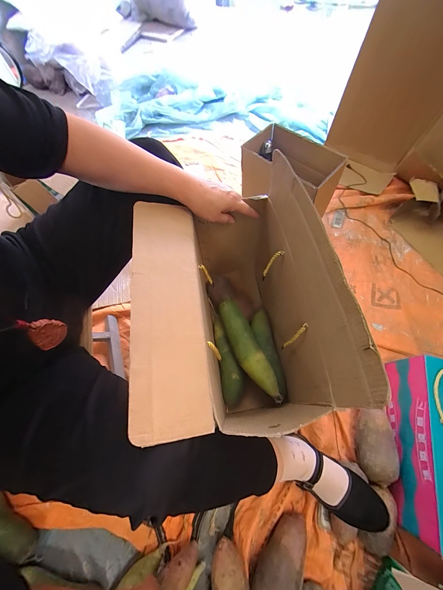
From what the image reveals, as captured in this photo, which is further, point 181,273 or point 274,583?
point 274,583

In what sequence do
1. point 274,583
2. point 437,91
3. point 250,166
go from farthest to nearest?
point 437,91
point 250,166
point 274,583

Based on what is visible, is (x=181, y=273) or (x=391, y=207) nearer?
(x=181, y=273)

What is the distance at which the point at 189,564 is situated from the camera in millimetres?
427

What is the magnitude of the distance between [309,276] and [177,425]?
0.799 feet

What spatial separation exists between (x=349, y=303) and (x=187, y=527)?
1.951ft

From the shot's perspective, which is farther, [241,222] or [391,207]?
[391,207]

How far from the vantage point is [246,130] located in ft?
3.700

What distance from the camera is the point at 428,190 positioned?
735 mm

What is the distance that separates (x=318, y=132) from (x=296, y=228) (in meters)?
1.063

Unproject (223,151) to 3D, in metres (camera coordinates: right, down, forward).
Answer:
(0.008, -0.682, 1.063)

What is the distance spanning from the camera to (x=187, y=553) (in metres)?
0.442

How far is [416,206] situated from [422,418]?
0.756m

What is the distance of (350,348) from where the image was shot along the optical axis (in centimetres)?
23.1

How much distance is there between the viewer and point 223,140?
1122mm

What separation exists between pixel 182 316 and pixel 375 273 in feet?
2.415

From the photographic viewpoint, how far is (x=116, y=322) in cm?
70.0

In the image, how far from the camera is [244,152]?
2.121 ft

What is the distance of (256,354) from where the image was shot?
17.79 inches

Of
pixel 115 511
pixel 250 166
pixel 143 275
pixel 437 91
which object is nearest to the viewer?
pixel 115 511

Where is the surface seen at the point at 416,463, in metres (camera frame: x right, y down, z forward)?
(0.384, 0.333, 0.440)

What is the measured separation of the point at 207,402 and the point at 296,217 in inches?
10.79

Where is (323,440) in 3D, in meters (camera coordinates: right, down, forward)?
(0.242, 0.347, 0.532)
